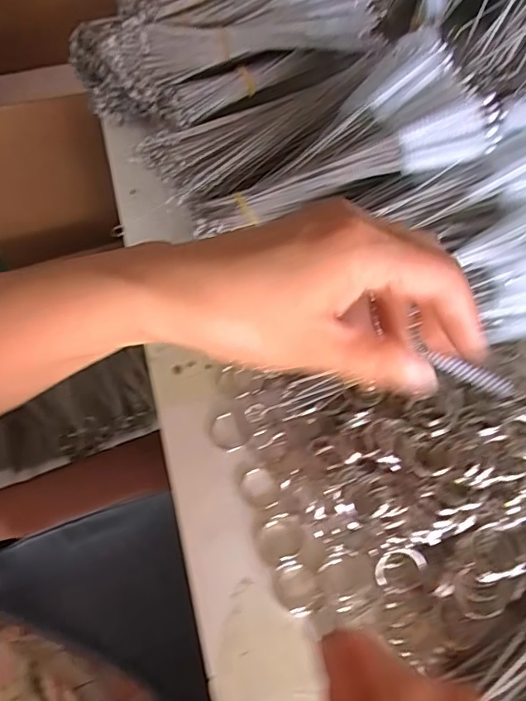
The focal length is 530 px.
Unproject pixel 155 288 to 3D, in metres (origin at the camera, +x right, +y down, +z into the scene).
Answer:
(-0.042, -0.024, 0.207)

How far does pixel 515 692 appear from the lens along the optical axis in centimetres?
23.8

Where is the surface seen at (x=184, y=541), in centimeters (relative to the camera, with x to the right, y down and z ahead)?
(-4.6, 11.0, 30.9)

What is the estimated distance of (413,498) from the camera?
29.0 centimetres

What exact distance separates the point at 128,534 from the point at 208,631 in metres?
0.148

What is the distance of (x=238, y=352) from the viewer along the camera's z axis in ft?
0.695

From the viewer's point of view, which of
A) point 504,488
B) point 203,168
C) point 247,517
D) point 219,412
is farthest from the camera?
point 203,168

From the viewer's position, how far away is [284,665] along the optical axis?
0.889 ft

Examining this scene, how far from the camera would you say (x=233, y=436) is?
0.330m

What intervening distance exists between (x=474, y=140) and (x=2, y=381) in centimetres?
30.6

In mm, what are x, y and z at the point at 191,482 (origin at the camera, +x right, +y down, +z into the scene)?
(-44, 80, 324)

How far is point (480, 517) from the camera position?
0.278 m

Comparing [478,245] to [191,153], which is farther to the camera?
[191,153]

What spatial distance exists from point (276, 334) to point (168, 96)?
0.944 ft

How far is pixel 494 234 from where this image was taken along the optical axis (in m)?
0.329

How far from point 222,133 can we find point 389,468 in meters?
0.286

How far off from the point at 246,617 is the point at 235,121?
14.05 inches

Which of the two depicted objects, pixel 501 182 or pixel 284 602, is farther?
pixel 501 182

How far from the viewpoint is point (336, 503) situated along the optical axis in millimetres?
299

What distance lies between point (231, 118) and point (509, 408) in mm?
303

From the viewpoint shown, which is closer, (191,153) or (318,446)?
(318,446)

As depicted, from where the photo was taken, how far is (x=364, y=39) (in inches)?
17.64

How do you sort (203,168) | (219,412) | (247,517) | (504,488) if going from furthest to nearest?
(203,168) → (219,412) → (247,517) → (504,488)
